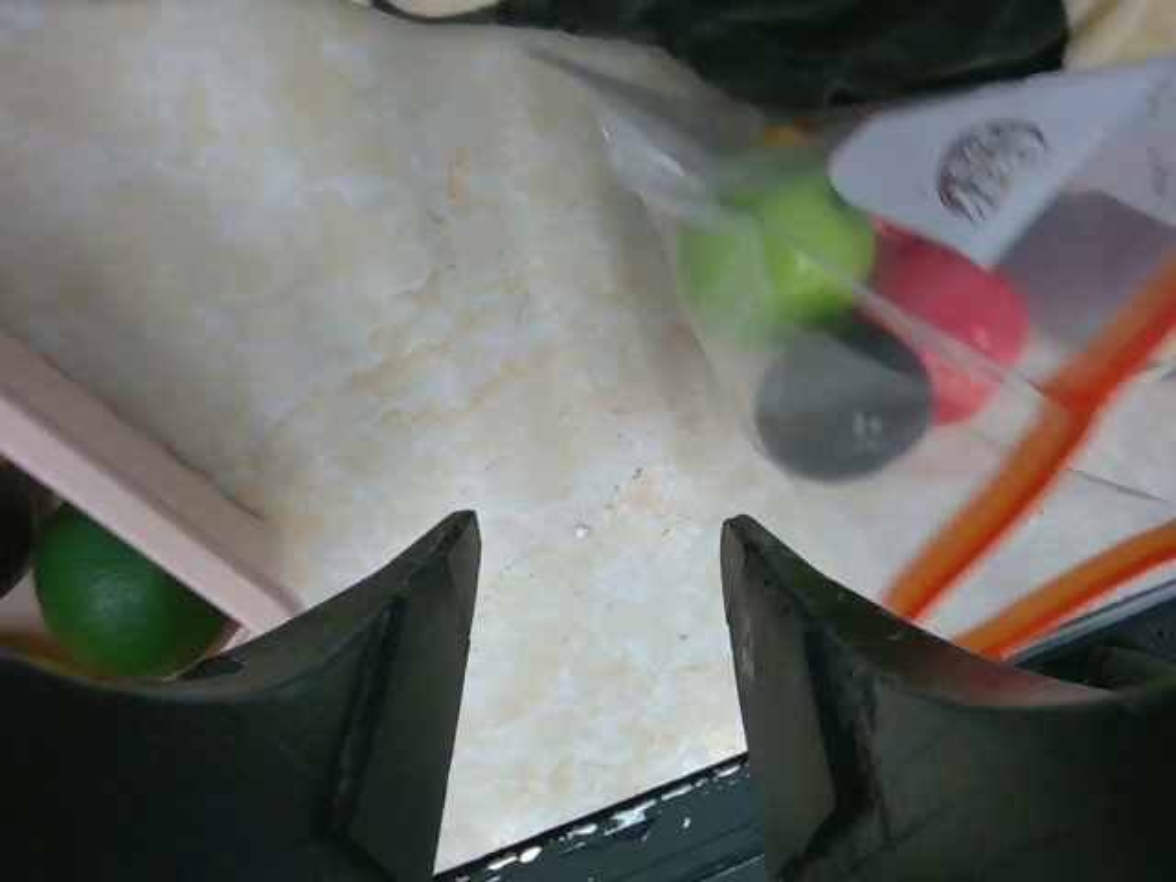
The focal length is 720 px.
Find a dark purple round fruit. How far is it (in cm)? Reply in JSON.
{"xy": [842, 405], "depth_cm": 26.8}
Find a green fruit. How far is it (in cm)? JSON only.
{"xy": [757, 276], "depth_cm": 27.1}
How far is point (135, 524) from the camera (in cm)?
19.6
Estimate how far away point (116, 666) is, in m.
0.28
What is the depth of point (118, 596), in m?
0.27
